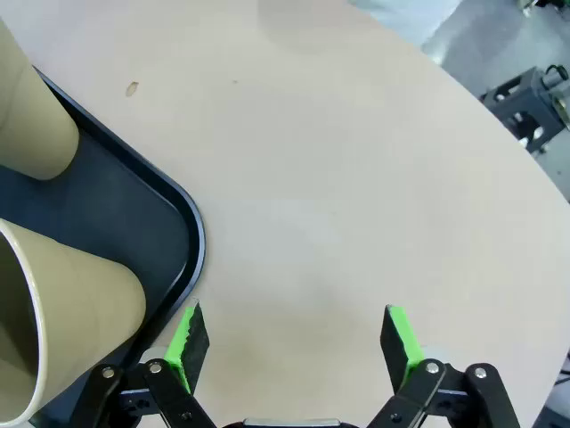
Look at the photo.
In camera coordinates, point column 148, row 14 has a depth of 272 mm.
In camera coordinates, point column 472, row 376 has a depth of 81 mm.
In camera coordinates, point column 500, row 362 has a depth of 268 mm.
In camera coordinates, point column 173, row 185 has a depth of 235 mm.
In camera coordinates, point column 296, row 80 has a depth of 279 mm.
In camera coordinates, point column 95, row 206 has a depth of 235 mm.
